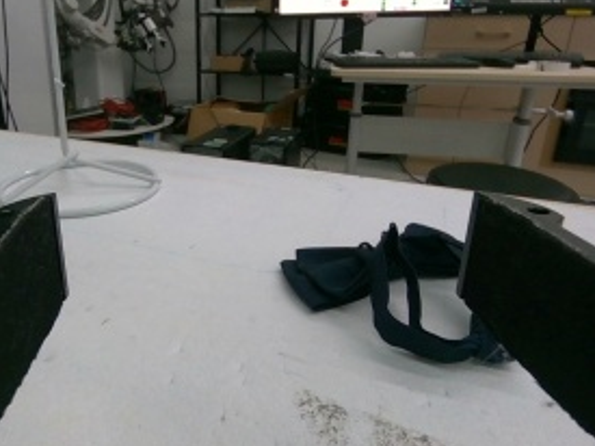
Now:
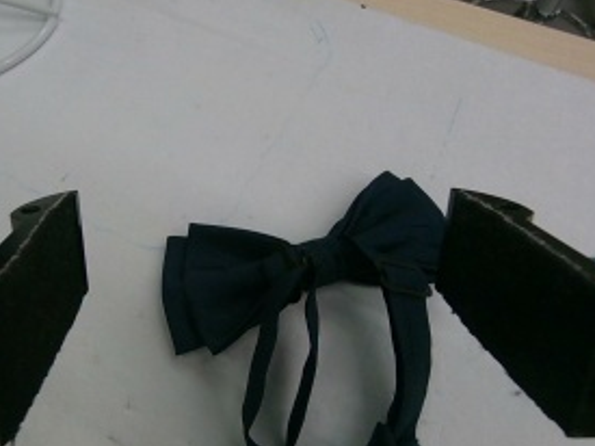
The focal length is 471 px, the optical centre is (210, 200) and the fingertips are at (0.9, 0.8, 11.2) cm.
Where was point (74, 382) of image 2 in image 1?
[241, 330]
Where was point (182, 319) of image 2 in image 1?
[312, 290]
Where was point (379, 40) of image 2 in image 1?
[380, 188]
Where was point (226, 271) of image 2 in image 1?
[333, 262]
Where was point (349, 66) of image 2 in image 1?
[366, 198]
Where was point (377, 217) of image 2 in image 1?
[414, 245]
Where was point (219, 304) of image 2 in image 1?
[334, 278]
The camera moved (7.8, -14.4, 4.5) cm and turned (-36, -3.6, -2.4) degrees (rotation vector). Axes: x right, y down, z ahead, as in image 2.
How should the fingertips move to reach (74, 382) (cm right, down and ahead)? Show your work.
Match in image 1: (241, 330)
Lens distortion: small
Corrected for the turn = (241, 330) rotated by (36, 3.6, 2.4) degrees = (274, 25)
Shift in y = 25 - 382 = -357 px
Pixels from centre = 25 - 200 = -175 px
Depth = (focal length · move down - pixels from centre · move ahead) / shift = (471 · (-14.4) - (-175) · 4.5) / (-357) = (-6782.4 - (-787.5)) / (-357) = -5994.9 / (-357) = 16.8 cm
Right of the camera = (x - centre x) · depth / focal length = (74 - 210) · 16.8 / 471 = -4.9 cm
Down from the camera = (y - centre y) · depth / focal length = (382 - 200) · 16.8 / 471 = 6.5 cm
Offset = (right, down, depth) - fingertips = (-4.9, 6.5, 16.8) - (0.9, 0.8, 11.2) = (-5.8, 5.7, 5.6) cm
Is that point where the fingertips would close? no
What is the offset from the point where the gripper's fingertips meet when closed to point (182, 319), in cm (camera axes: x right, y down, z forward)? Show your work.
Match in image 1: (312, 290)
Lens distortion: small
Corrected for the turn = (312, 290) rotated by (36, 3.6, 2.4) degrees = (357, -17)
Shift in y = -17 - 319 = -336 px
Pixels from centre = -17 - 200 = -217 px
Depth = (focal length · move down - pixels from centre · move ahead) / shift = (471 · (-14.4) - (-217) · 4.5) / (-336) = (-6782.4 - (-976.5)) / (-336) = -5805.9 / (-336) = 17.3 cm
Right of the camera = (x - centre x) · depth / focal length = (182 - 210) · 17.3 / 471 = -1.0 cm
Down from the camera = (y - centre y) · depth / focal length = (319 - 200) · 17.3 / 471 = 4.4 cm
Offset = (right, down, depth) - fingertips = (-1.0, 4.4, 17.3) - (0.9, 0.8, 11.2) = (-1.9, 3.6, 6.1) cm
Is that point where the fingertips would close? no
